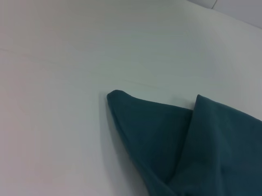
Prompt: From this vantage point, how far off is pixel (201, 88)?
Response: Roughly 42.3 centimeters.

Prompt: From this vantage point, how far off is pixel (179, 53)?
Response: Roughly 50.2 centimeters.

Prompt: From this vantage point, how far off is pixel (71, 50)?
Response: Roughly 35.7 centimeters.

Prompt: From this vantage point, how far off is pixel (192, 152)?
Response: Roughly 27.8 centimeters.

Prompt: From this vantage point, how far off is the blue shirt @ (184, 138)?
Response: Roughly 30.2 centimeters.

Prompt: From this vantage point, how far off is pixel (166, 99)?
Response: Roughly 35.4 centimeters.

